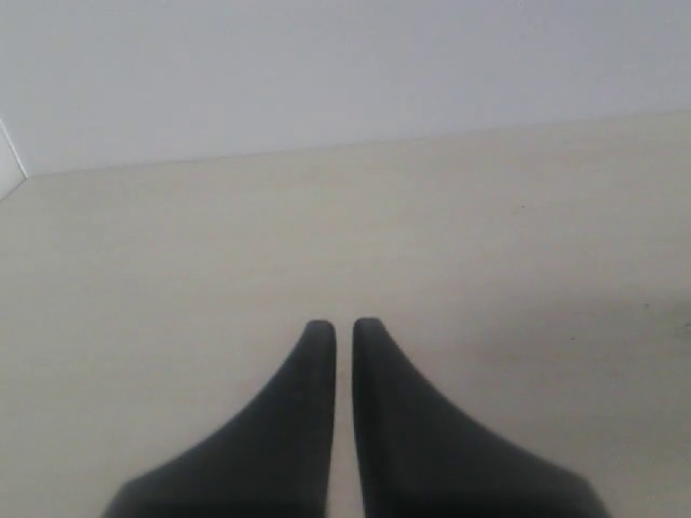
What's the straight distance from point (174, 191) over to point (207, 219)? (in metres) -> Roughly 0.095 m.
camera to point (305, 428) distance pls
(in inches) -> Roughly 2.8 in.
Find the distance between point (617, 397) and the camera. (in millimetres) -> Roughly 320 mm.
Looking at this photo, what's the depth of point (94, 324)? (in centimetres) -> Roughly 43.3 cm.
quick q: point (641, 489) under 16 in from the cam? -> Yes.
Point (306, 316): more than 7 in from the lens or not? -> Yes.
